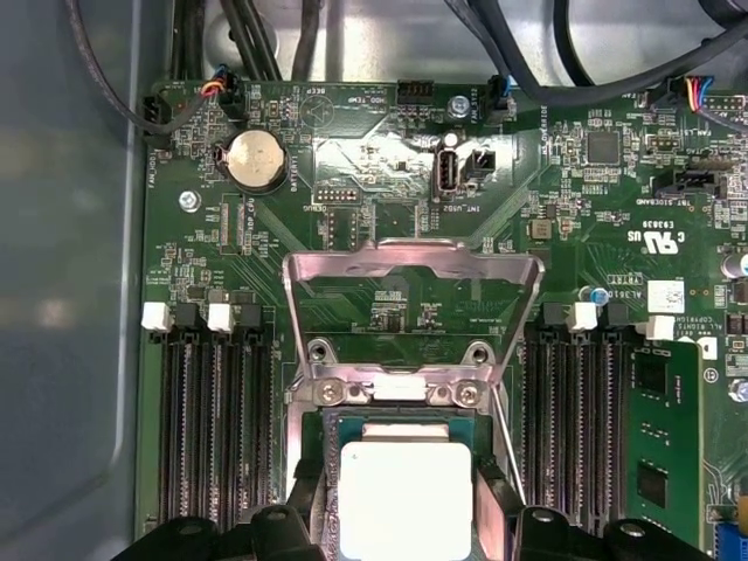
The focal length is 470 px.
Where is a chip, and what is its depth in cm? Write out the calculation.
Location: (603, 145)
Edges: (587, 147), (620, 147)
Apparent size = 620 - 587 = 33 px
Physical size: about 1.2 cm
Distance = focal length * physical size / apparent size = 470 * 1.2 / 33 = 17.1 cm
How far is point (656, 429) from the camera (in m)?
0.142
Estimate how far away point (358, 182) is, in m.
0.164
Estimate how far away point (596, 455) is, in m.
0.156
